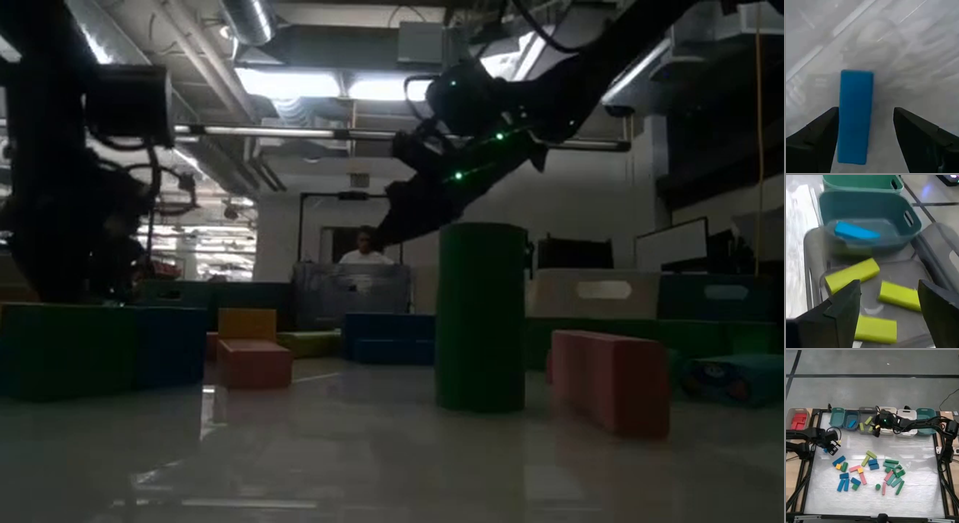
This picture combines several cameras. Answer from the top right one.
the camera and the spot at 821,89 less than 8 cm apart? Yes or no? No.
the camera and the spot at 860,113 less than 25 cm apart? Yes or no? Yes.
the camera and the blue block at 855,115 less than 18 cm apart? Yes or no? Yes.
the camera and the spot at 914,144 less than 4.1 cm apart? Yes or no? No.
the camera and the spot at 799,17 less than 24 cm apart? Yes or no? Yes.
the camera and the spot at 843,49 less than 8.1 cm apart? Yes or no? No.
